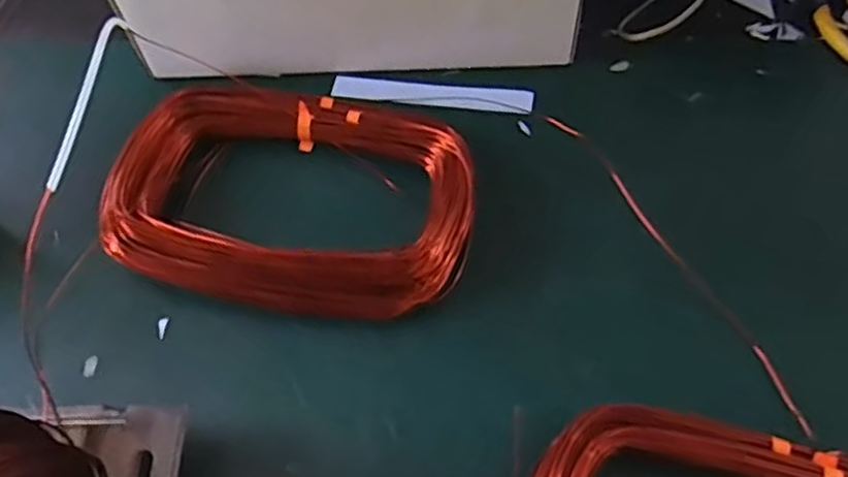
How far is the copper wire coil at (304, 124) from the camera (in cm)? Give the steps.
Edges: (110, 168), (470, 237)
Real size ≈ 18.0 cm
Size in pixels = √((470 - 110)² + (237 - 168)²) = 367 px
Focal length ≈ 720 px
Distance = focal length · real size / size in pixels = 720 · 18.0 / 367 = 35.3 cm
